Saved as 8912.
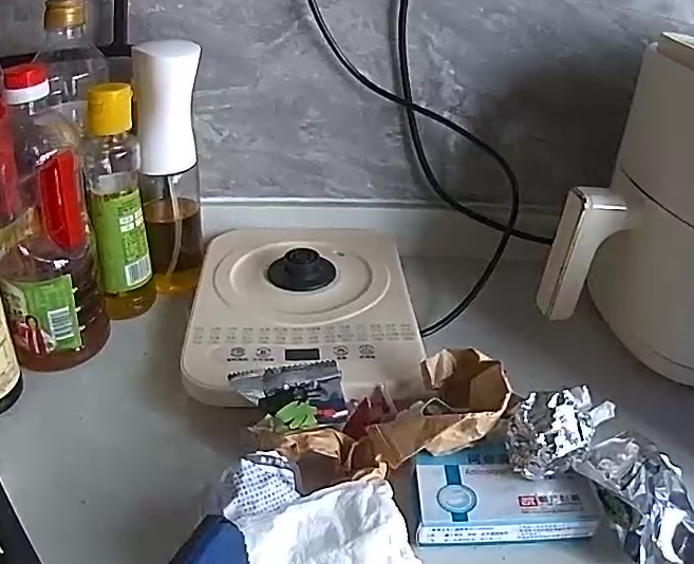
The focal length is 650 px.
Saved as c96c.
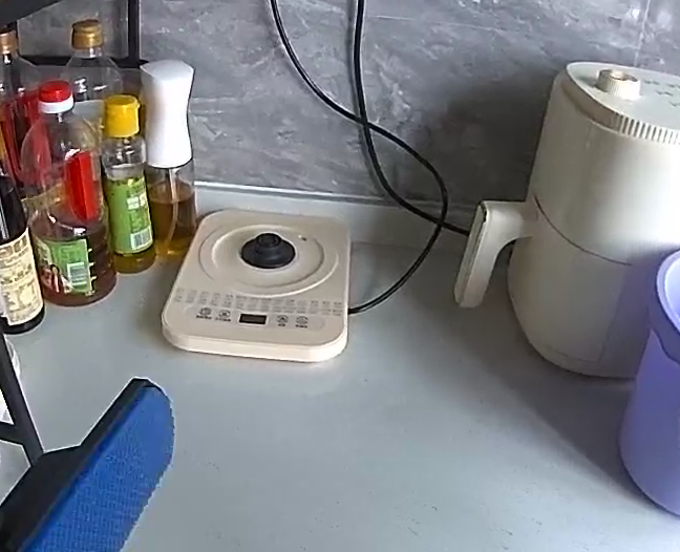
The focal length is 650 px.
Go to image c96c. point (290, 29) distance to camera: 0.64 meters
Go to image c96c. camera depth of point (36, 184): 0.55 meters
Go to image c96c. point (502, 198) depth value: 0.74 meters
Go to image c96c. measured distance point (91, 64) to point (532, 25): 0.46 meters
